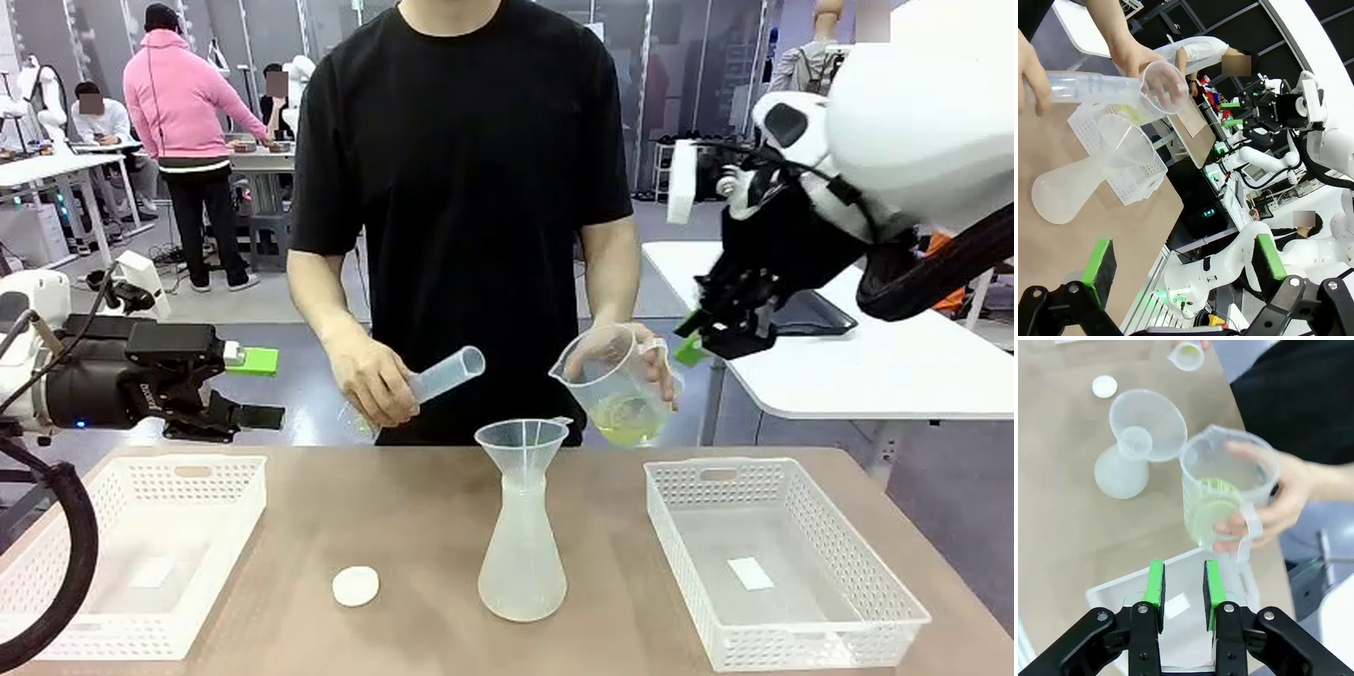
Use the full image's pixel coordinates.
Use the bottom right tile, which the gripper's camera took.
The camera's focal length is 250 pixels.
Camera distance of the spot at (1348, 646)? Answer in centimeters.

66.8 cm

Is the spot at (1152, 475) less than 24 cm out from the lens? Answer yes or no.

no

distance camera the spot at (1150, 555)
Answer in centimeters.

48.1 cm

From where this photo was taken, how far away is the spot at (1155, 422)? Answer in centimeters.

32.8 cm

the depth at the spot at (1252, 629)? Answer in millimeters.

103 mm

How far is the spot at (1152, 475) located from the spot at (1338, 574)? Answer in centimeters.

206.8 cm

